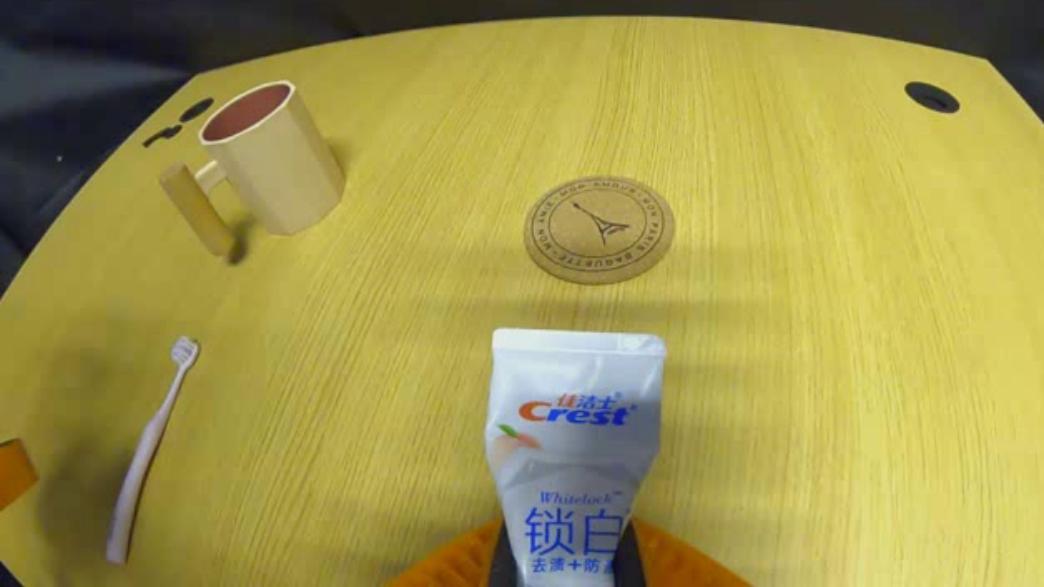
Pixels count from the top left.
If an object sitting exactly at the photo's centre swapped places with the beige cup, which way would the beige cup move, right or left?
Answer: Right.
If someone pokes the right side of the beige cup from the camera's perspective, does it slide farther or closer with respect to the white toothpaste tube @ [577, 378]?
Answer: Farther.
Switching sharp focus from the white toothpaste tube to the beige cup, should the focus distance move farther or nearer?
Answer: Farther.
